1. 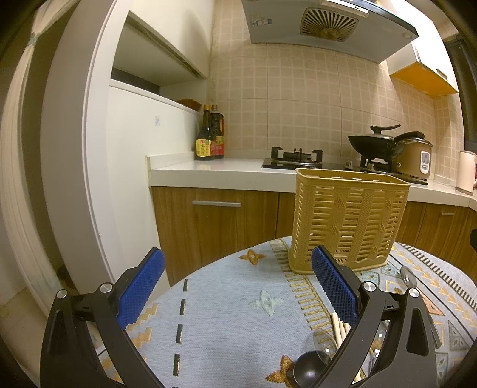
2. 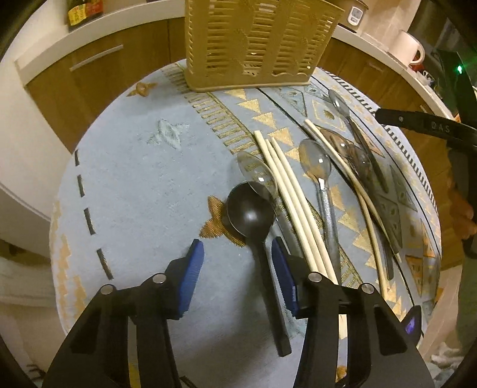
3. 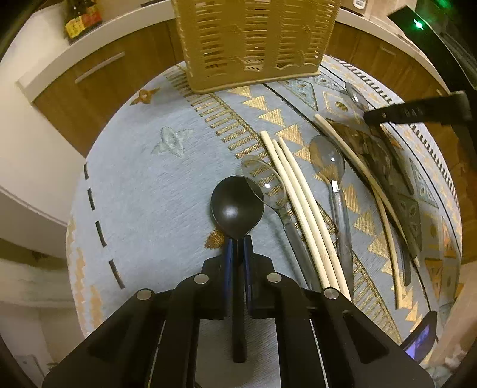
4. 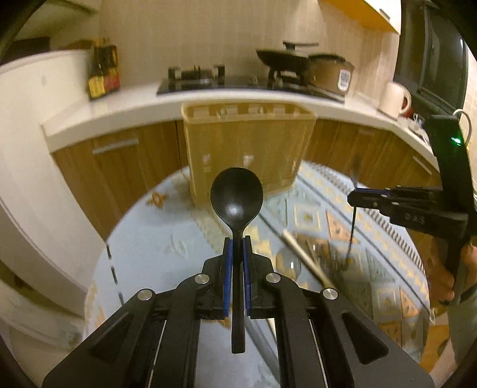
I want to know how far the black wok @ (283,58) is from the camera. 0.58 m
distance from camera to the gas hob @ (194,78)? 0.57 m
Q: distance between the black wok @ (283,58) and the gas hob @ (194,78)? 0.38 m
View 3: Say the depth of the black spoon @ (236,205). 0.13 m
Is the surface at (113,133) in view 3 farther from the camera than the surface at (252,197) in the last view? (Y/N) Y
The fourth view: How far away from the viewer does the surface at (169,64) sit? 0.72 m
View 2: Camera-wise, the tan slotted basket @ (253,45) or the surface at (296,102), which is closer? The tan slotted basket @ (253,45)
